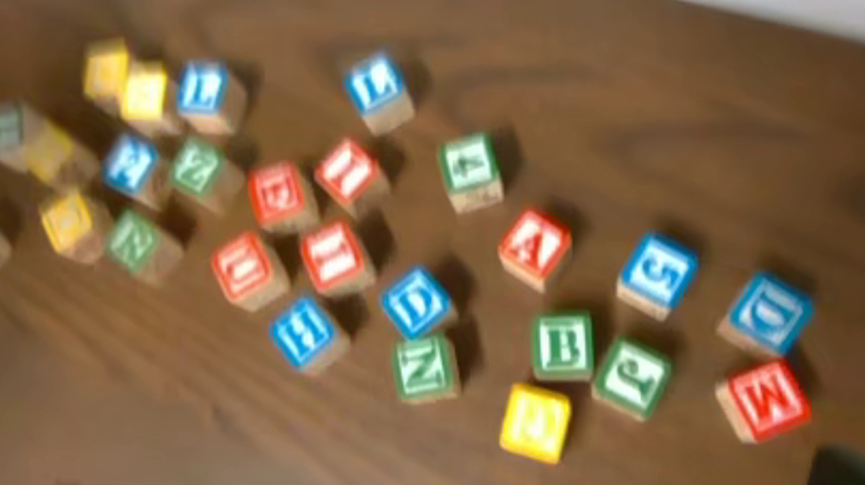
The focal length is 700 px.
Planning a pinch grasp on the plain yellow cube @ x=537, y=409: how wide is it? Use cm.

3.0

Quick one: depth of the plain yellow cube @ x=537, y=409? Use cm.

35.1

